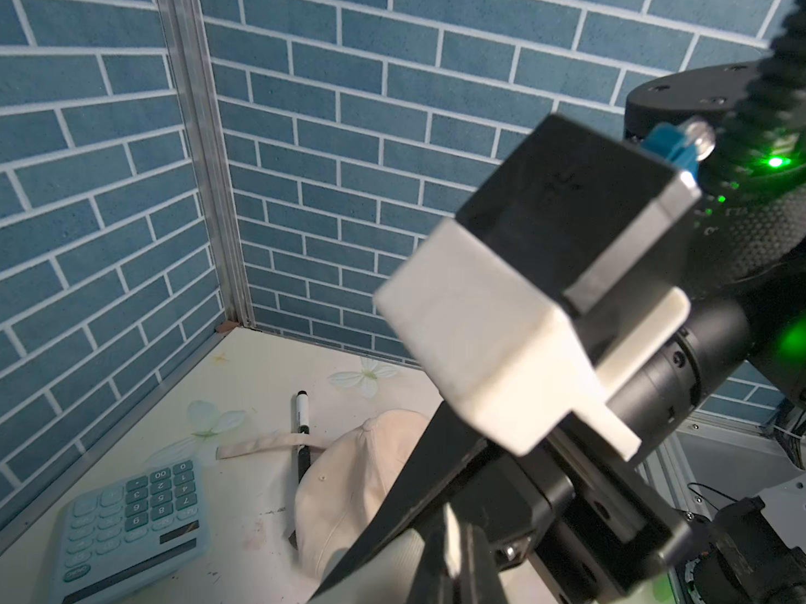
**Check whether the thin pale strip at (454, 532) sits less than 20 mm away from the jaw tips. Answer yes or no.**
Yes

